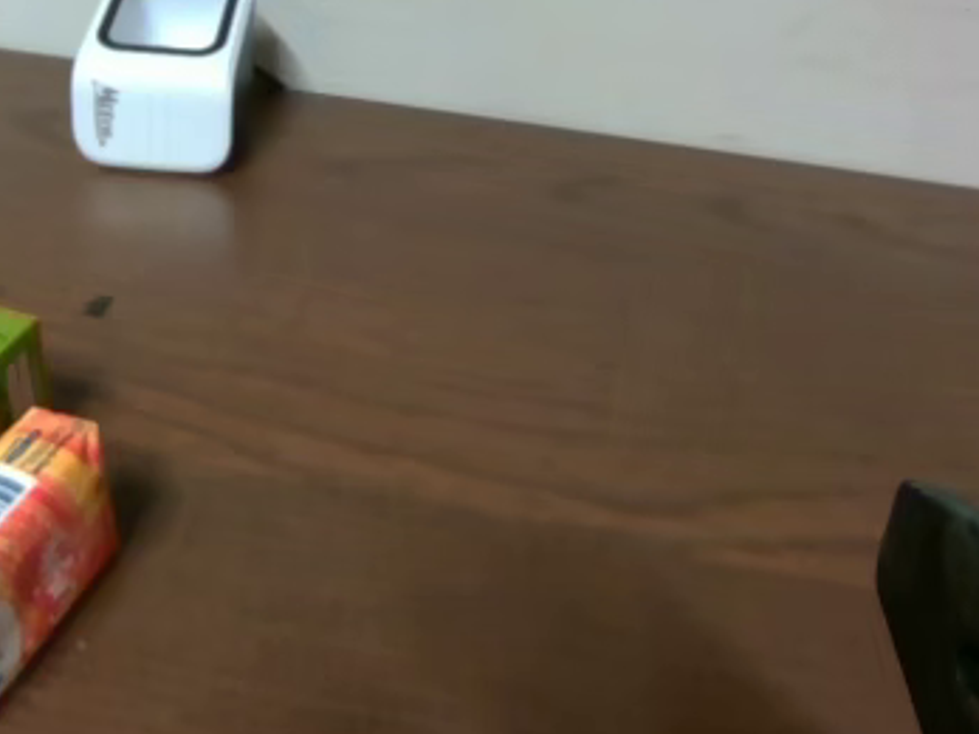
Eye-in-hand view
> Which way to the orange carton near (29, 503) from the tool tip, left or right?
Should be left.
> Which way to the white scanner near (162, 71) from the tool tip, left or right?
Should be left.
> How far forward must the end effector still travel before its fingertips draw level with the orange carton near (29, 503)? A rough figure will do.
12 cm forward.
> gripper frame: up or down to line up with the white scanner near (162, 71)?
For pointing at the white scanner near (162, 71), the required vertical shift in the gripper's own frame is down.
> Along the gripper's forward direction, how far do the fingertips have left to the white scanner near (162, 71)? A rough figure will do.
About 40 cm.
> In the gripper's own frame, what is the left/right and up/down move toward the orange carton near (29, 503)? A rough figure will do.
It's 10 cm left and 9 cm down in the gripper's frame.
